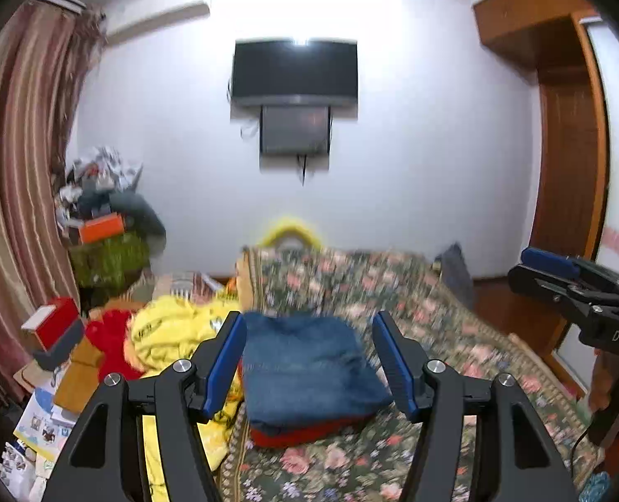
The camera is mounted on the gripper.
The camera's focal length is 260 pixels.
Question: Looking at this photo, is the folded blue denim garment or point x=515, y=154 farther from where the picture was taken? It may not be in the frame, in which case answer "none".
Answer: Point x=515, y=154.

Question: Distance from the folded red garment at x=304, y=434 to point x=251, y=361? It may not be in the frame, in which case answer "none".
Answer: Roughly 16.8 centimetres.

Question: Length of the straight line joining point x=465, y=302 and the floral bedspread at x=433, y=308? It may not be in the frame, in which case answer "none".
Answer: Roughly 105.0 centimetres.

Question: Along the viewing direction, how far away is point x=503, y=214?
Answer: Roughly 170.2 centimetres.

Question: depth of the television at x=294, y=74
It may not be in the frame, in which case answer "none".
Answer: Roughly 122.3 centimetres.

